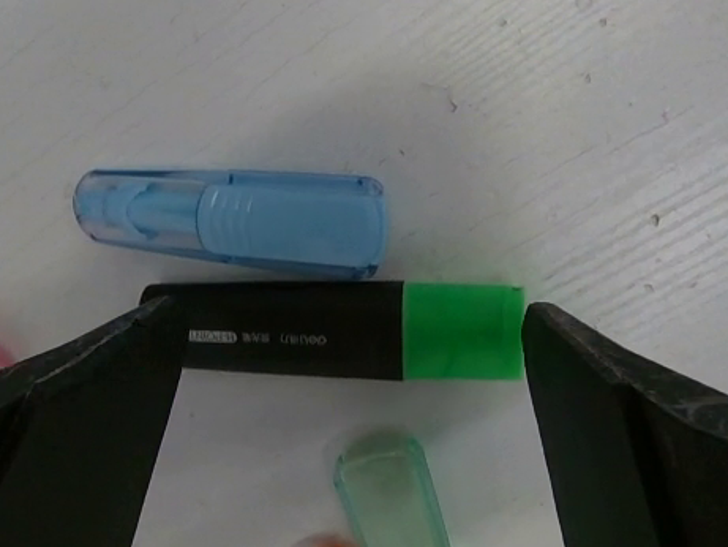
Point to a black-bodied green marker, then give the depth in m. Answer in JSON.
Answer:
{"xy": [352, 332], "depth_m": 0.162}

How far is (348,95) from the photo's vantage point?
0.534ft

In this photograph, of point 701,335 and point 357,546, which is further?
point 357,546

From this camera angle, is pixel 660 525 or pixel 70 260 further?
pixel 70 260

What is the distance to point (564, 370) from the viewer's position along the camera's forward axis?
4.64 inches

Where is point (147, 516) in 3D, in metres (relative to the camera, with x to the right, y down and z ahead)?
(-0.069, 0.077, 0.200)

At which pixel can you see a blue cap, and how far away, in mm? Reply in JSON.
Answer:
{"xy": [229, 222], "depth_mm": 160}

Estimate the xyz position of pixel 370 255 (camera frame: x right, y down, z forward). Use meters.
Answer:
(0.002, -0.005, 0.160)

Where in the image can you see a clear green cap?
(401,525)

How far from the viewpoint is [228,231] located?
0.16 metres

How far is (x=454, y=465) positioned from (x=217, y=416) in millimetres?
73

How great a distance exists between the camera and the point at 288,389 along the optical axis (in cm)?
18.5

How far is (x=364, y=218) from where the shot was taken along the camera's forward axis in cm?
15.7

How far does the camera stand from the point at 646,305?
0.558 feet

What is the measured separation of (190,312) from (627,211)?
12.1cm

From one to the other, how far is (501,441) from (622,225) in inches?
2.81

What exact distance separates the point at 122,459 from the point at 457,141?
10.9cm

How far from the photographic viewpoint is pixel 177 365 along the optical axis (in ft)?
0.49

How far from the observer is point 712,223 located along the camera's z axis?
16.3cm

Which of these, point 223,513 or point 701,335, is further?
point 223,513
